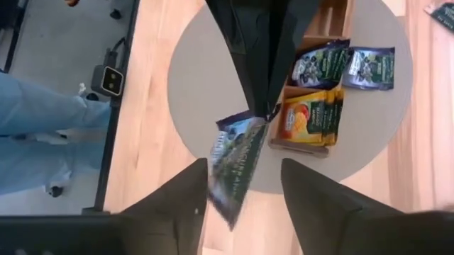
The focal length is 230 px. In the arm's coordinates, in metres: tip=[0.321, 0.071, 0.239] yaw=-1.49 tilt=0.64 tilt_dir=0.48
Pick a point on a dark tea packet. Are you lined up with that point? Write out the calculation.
Dark tea packet: pixel (369, 70)
Going straight down, the gripper lands at: (251, 169)
Gap right in the image ≈ 0.138 m
Gap up in the image ≈ 0.151 m
Image right, in the arm's axes = (cos(yaw), sin(yaw)) = (cos(-1.49), sin(-1.49)) = (0.081, -0.997)
Image up, in the arm's axes = (-sin(yaw), cos(yaw)) = (0.997, 0.081)
Move = gap right * image right + gap up * image up = 0.138 * (0.081, -0.997) + 0.151 * (0.997, 0.081) = (0.162, -0.125) m
New position = tip + move = (0.321, 0.071) + (0.162, -0.125) = (0.483, -0.054) m
Distance to move = sqrt(0.162^2 + (-0.125)^2) = 0.205 m
Lined up (within 0.02 m)? 0.205 >= 0.02, so no
